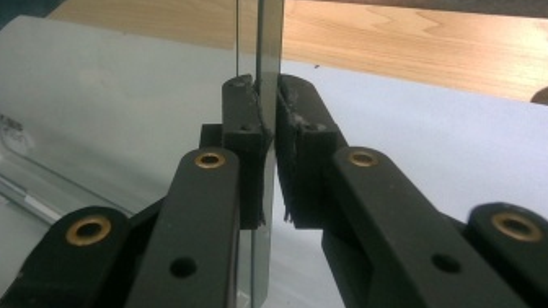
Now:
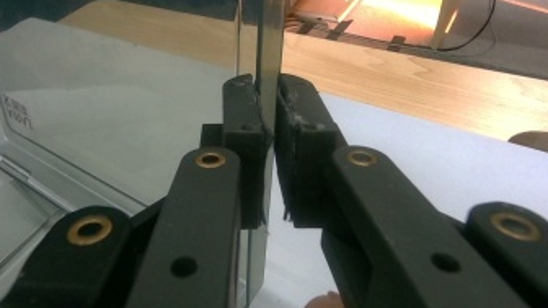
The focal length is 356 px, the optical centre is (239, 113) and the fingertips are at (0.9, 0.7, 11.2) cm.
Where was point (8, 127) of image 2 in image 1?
[4, 146]
